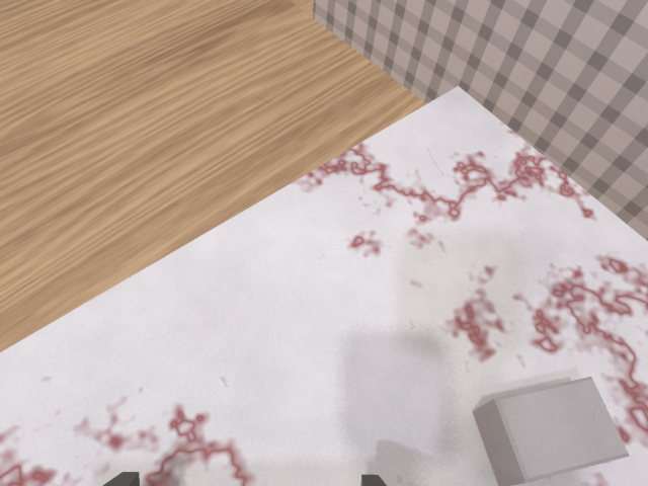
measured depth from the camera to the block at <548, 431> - 15.7 centimetres
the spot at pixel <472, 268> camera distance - 21.2 centimetres
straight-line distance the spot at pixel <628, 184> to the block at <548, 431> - 42.9 centimetres
